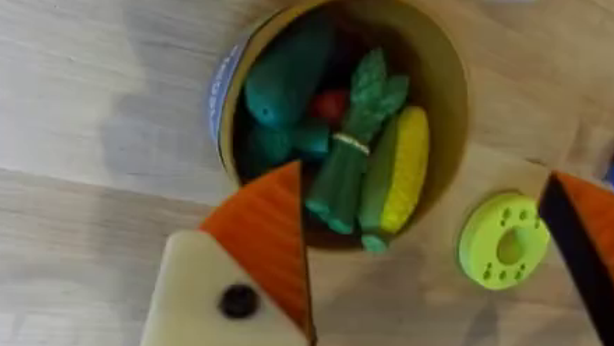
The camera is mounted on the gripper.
Query: Tell me the distance from the viewpoint to the point at 123,343. Use centimeters. Format: JSON
Result: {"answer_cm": 32.9}
Query: How much distance separates the camera from the point at 74,101? Use centimeters. Format: JSON
Result: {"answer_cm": 28.8}
Query: The point at 341,258: how much farther than the point at 335,197? Use centimeters. Format: JSON
Result: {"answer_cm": 11.7}
Query: Which one is less deep in the scene, the point at 438,175 or the point at 567,113? Format: JSON
Result: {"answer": "point at 438,175"}
Query: What is the direct line distance between the point at 123,343 and the point at 567,113? Use centimeters. Format: JSON
Result: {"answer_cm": 40.0}
Query: Is the point at 486,151 less than 70 cm away from where the picture was taken? Format: JSON
Result: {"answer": true}
